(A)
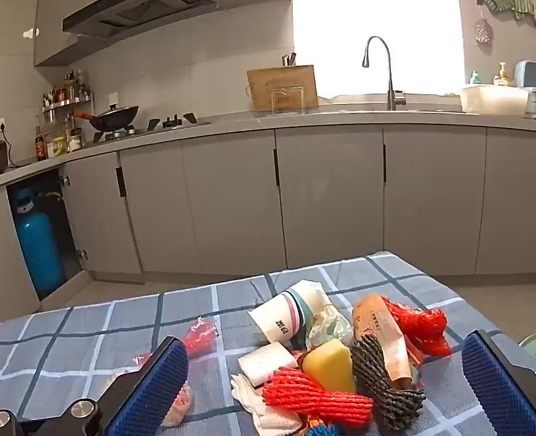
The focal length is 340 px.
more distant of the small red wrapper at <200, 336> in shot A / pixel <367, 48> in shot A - Pixel <367, 48> in shot A
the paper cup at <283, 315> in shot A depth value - 41.6 cm
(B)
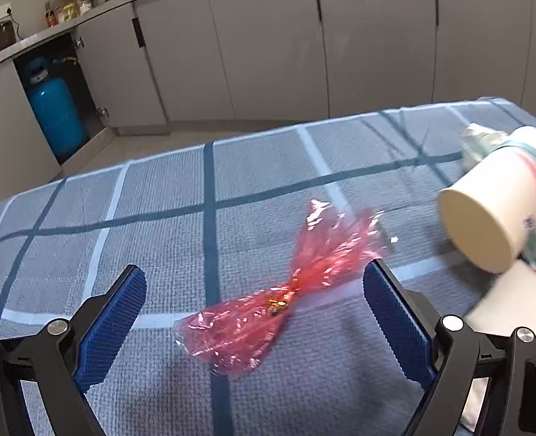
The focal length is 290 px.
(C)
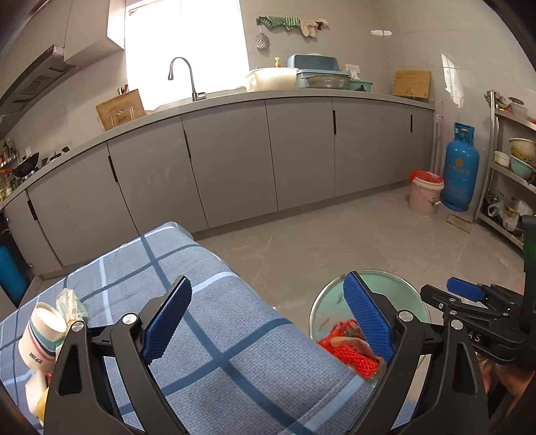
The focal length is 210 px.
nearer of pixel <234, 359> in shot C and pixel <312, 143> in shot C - Pixel <234, 359> in shot C
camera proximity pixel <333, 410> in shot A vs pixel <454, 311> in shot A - Pixel <333, 410> in shot A
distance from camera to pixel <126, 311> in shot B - 9.5 cm
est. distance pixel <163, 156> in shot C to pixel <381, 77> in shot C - 217.3 cm
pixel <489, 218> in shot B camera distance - 12.6 cm
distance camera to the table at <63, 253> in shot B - 23.1 cm
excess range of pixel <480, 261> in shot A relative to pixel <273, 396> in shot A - 97.1 cm
